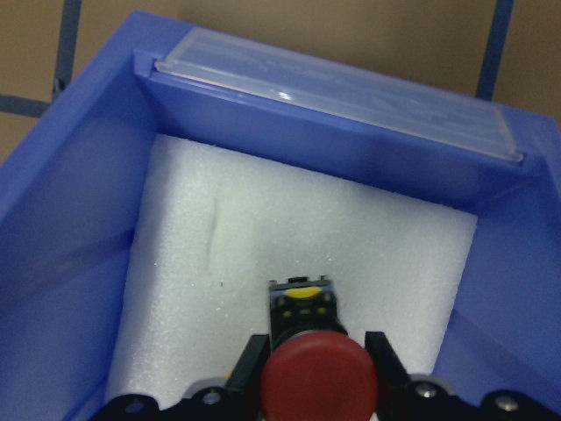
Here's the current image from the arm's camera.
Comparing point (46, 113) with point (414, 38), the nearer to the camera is point (46, 113).
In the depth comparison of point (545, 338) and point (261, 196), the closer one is point (545, 338).
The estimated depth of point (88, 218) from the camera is 162 mm.
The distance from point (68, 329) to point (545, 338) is 185 mm.
